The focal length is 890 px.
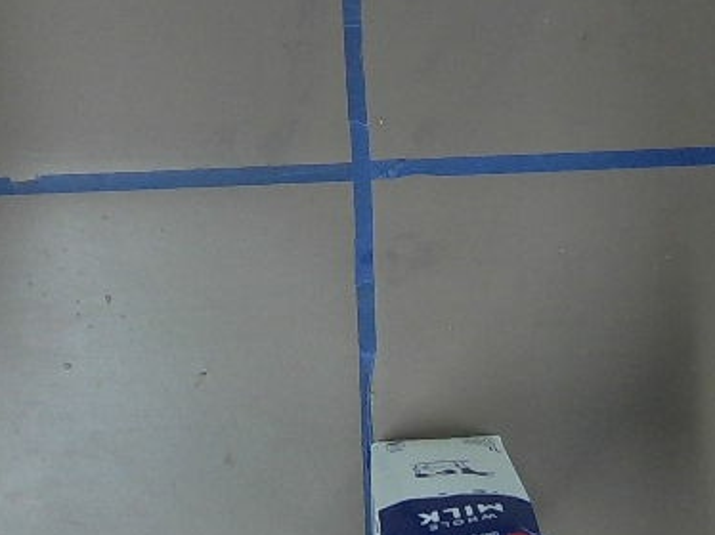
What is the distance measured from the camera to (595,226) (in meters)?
0.492

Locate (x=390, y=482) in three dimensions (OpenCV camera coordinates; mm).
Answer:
(17, 106, 436)

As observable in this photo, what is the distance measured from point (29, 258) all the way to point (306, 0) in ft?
0.679

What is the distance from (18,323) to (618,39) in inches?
14.37

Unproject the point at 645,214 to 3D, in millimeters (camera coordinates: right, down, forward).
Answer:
(160, -29, 490)

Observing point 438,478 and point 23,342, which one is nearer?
point 438,478

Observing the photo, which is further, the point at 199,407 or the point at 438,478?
the point at 199,407

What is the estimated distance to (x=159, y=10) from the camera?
0.482 m

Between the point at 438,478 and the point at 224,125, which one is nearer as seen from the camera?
the point at 438,478

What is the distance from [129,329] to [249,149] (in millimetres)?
121

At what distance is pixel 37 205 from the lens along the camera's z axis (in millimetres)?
495

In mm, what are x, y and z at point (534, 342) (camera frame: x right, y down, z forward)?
(100, 43, 500)

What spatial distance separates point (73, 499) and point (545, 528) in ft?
0.900

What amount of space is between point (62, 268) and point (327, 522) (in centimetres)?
20.8

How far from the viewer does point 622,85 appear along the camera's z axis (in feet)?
1.583

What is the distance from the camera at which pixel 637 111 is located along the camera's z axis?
0.484 m

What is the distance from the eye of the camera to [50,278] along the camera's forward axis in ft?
1.640

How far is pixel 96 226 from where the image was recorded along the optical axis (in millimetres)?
496

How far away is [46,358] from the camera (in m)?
0.505

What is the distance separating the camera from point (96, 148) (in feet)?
1.612

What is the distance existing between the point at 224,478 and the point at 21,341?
0.137 meters
